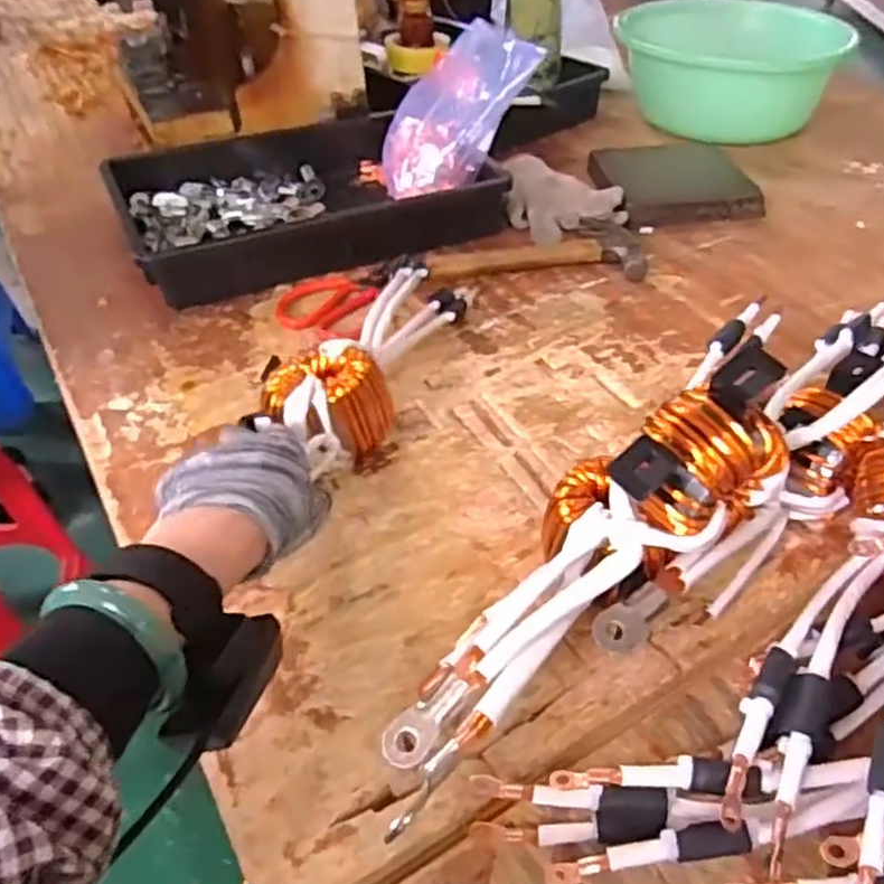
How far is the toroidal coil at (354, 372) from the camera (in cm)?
62.1
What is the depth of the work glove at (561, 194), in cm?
87.2
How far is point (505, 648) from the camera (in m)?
0.36
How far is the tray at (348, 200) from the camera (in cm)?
85.8
